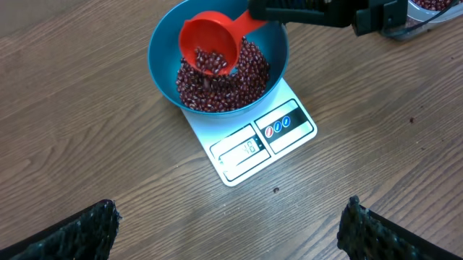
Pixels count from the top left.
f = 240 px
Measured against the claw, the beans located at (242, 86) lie right.
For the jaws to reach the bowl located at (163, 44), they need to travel 0.089m to the left, 0.039m up and 0.248m forward.
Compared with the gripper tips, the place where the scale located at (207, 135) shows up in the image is higher.
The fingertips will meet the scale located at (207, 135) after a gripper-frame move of 0.034m to the left, 0.079m down and 0.222m forward.
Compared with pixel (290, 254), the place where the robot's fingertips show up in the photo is higher.
